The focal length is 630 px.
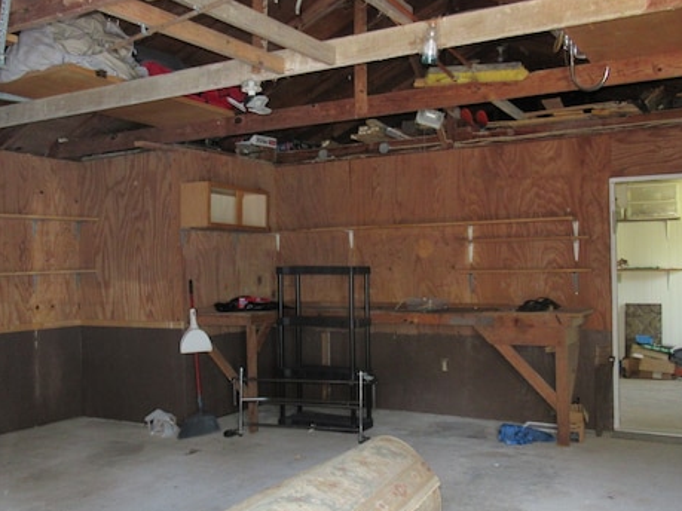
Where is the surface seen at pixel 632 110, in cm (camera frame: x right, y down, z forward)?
(233, -116, 505)

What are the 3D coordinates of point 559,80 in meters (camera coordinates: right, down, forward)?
(1.37, -1.09, 3.96)

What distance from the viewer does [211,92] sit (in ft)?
15.8

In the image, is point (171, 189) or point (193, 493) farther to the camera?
point (171, 189)

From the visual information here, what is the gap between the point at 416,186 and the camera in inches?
248

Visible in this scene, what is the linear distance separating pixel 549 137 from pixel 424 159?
47.5 inches

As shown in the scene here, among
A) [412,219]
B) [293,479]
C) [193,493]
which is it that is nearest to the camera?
[293,479]

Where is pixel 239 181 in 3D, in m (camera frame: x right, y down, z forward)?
(-1.07, -0.77, 6.66)

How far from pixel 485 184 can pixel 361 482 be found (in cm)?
384

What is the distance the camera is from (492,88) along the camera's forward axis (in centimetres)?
413

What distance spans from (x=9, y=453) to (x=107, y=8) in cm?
391

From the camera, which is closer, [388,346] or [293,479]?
[293,479]

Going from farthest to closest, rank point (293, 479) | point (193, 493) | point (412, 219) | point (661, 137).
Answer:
point (412, 219), point (661, 137), point (193, 493), point (293, 479)

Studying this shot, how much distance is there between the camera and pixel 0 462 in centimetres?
478

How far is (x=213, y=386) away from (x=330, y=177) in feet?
8.17

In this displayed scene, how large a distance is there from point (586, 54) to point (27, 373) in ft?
17.6

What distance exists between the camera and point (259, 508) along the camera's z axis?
231 centimetres

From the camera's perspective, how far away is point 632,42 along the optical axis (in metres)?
3.39

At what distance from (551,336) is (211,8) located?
3.65 m

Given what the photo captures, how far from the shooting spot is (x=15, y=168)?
5.83 meters

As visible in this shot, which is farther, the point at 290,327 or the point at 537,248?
the point at 290,327

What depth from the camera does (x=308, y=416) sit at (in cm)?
571

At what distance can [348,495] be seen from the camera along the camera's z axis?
101 inches
